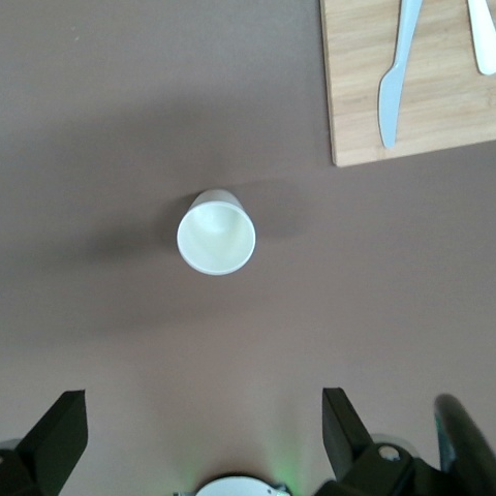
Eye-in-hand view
Operator: How far ahead of your fingertips is the cup, counting only the way the gripper faces? Use cm.
Robot: 30.5cm
Operator: The cup: how far above or below the gripper axis, as the wrist camera sees it? Use cm.
Robot: 4.7cm up
